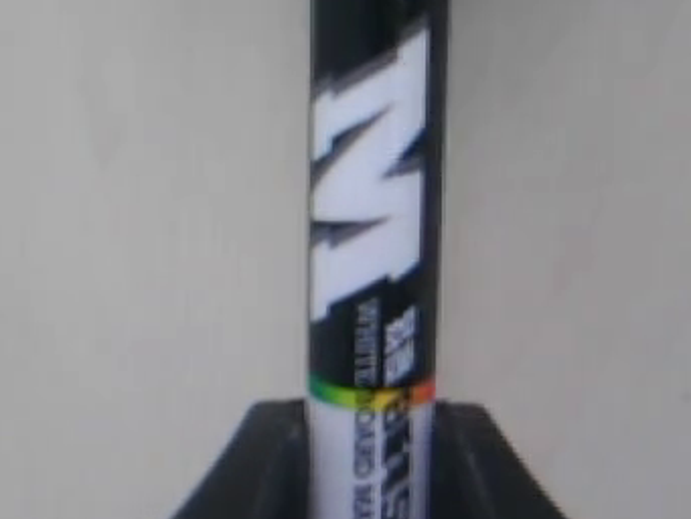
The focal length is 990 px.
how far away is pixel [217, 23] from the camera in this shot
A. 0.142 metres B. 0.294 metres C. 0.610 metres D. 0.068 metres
A

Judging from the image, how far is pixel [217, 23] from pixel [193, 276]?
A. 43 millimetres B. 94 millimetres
A

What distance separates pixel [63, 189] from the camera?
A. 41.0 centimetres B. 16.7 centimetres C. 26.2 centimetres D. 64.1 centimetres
B

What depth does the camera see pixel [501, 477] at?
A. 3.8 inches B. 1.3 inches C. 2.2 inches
A

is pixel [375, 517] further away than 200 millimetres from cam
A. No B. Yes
A

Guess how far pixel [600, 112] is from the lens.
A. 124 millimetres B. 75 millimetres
A

